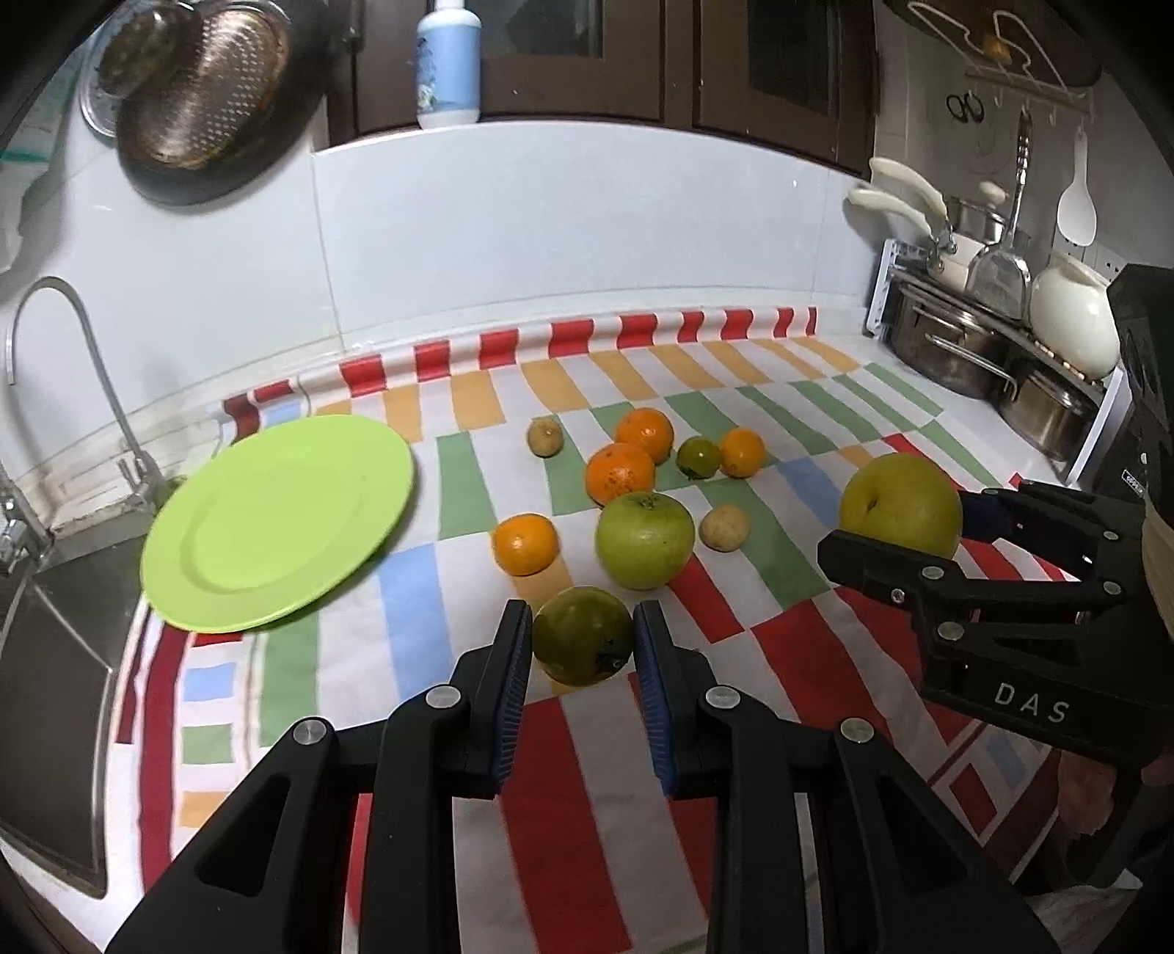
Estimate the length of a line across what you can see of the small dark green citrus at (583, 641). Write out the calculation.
Physical size ≈ 2.8 cm
Endpoints: (583, 586), (583, 687)
Apparent size = 687 - 586 = 101 px
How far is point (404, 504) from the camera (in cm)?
25.2
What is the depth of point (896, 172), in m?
0.348
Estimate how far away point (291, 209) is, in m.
0.275
